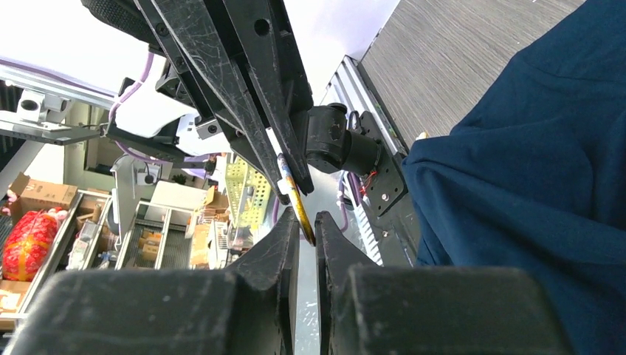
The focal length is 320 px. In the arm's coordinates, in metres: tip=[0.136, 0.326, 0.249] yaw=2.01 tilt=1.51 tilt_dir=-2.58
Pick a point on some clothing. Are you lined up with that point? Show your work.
Clothing: at (516, 181)
Going straight down, the gripper lands at: (571, 279)
Offset right in the image ~ 0.021 m, after correcting for the viewing angle (in raw pixels, the point is left of the landing spot)
Offset up in the image ~ 0.055 m
Image right, in the arm's axes = (cos(yaw), sin(yaw)) = (cos(2.01), sin(2.01)) = (-0.425, 0.905)
Image up, in the arm's axes = (-sin(yaw), cos(yaw)) = (-0.905, -0.425)
Move = offset right * image right + offset up * image up = 0.021 * (-0.425, 0.905) + 0.055 * (-0.905, -0.425) = (-0.059, -0.004) m
Target = tip + move = (0.136, 0.326) + (-0.059, -0.004) = (0.077, 0.322) m
Length of the move = sqrt((-0.059)**2 + (-0.004)**2) = 0.059 m
Lined up (within 0.02 m)? 0.059 >= 0.02, so no
